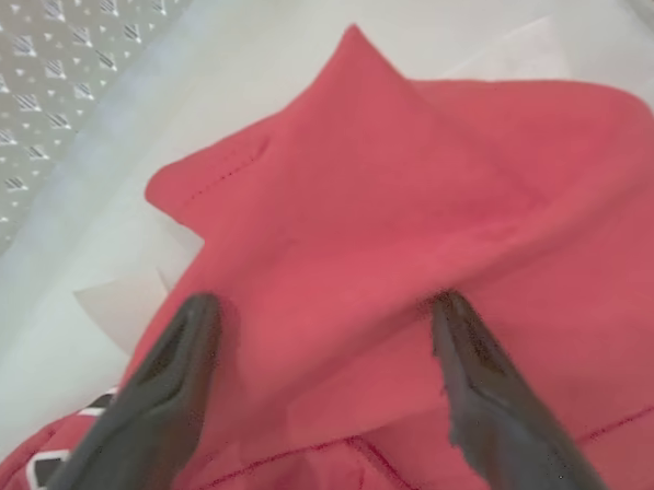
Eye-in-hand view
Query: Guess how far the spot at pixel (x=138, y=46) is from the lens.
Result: Around 6.2 in.
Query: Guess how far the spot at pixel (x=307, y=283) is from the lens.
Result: Around 4.3 in.
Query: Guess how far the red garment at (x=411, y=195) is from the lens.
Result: Around 4.3 in.
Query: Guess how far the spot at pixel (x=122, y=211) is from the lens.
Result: Around 6.6 in.
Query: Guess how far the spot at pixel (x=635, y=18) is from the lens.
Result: Around 6.5 in.
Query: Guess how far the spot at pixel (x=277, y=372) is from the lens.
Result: Around 4.1 in.
